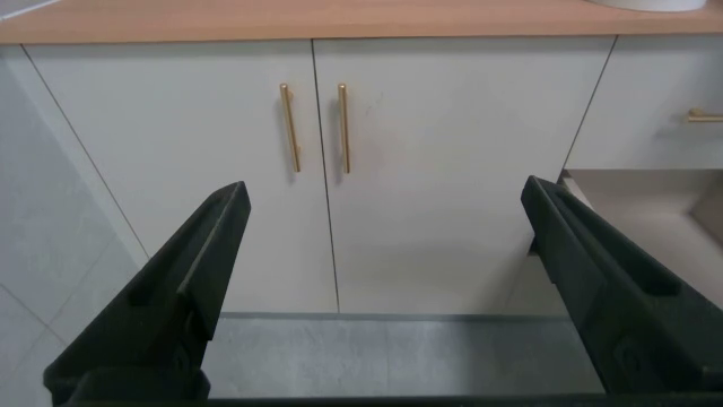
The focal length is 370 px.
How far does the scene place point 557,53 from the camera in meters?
0.47

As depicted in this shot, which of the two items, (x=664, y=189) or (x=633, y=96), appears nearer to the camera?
(x=633, y=96)

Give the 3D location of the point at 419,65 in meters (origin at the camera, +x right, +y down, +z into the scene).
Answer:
(0.074, -0.186, 0.484)

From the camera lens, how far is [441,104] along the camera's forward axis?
522 mm

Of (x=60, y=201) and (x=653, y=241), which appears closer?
(x=60, y=201)

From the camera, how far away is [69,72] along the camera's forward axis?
0.50 meters

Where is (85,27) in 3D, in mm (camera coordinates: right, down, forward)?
(-350, -226, 461)

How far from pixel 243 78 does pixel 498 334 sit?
829mm

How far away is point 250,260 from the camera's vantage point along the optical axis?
0.75 m

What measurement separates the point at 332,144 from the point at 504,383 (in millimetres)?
691

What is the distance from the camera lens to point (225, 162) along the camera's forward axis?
1.940ft

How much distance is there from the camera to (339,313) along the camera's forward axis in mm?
956

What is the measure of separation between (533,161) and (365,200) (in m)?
0.28

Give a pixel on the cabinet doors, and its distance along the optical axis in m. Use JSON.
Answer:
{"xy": [312, 124], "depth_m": 0.545}

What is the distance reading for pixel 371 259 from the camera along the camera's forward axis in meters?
0.75

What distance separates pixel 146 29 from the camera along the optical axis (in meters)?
0.45

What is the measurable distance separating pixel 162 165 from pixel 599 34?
65.1 centimetres

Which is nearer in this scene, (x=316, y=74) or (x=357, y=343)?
(x=316, y=74)
